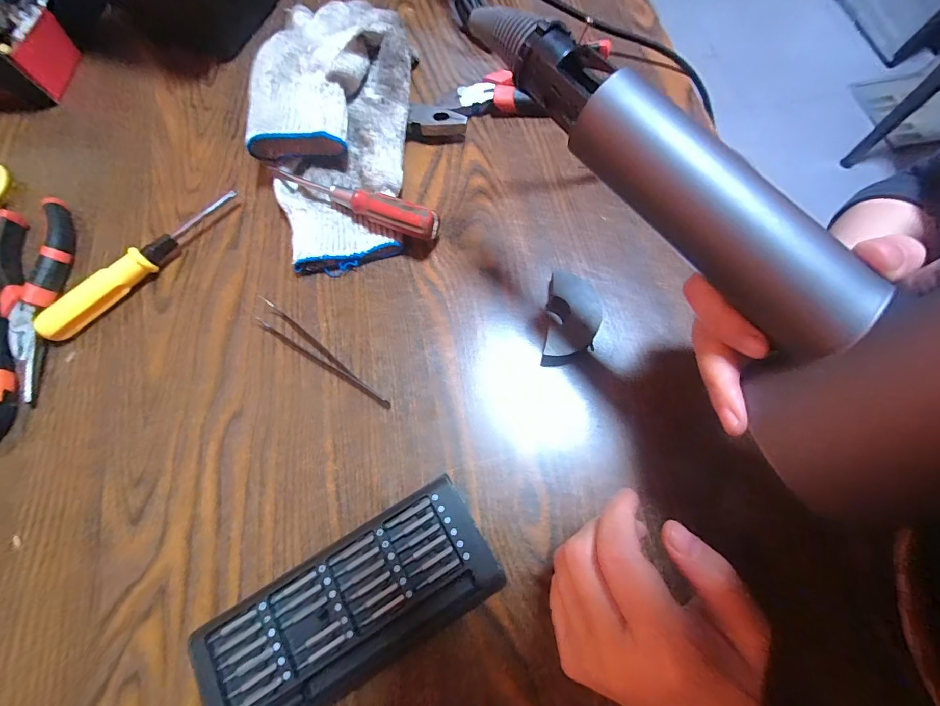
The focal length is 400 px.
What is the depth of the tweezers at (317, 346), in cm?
27.0
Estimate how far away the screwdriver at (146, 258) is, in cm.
29.1
